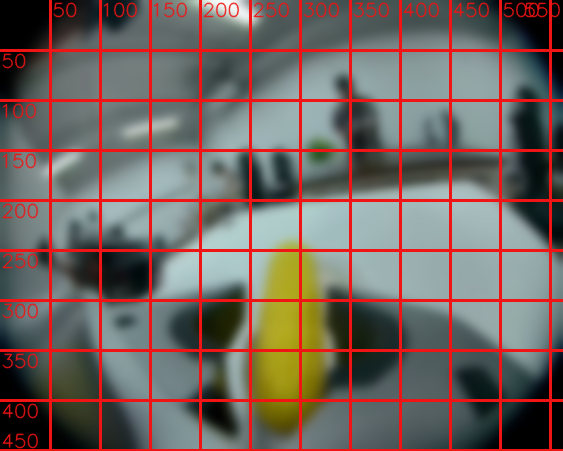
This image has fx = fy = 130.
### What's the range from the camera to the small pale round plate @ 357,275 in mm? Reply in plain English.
That's 143 mm.

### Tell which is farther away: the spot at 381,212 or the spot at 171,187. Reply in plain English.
The more distant is the spot at 171,187.

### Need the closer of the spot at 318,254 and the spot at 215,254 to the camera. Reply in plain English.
That's the spot at 318,254.

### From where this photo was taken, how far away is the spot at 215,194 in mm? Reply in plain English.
About 2435 mm from the camera.

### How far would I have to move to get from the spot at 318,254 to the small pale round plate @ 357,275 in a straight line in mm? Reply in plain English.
~67 mm

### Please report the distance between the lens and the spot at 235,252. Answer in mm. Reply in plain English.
Close to 307 mm.

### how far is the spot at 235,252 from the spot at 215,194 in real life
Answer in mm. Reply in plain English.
approx 2529 mm

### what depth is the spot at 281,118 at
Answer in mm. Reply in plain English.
Roughly 2446 mm from the viewpoint.

